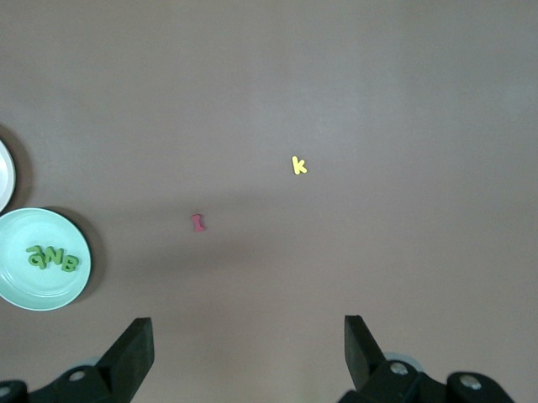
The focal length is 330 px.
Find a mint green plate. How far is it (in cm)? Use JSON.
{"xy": [34, 289], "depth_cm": 62.7}
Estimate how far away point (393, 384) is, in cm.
9.6
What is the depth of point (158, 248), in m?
0.627
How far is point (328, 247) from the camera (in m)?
0.632
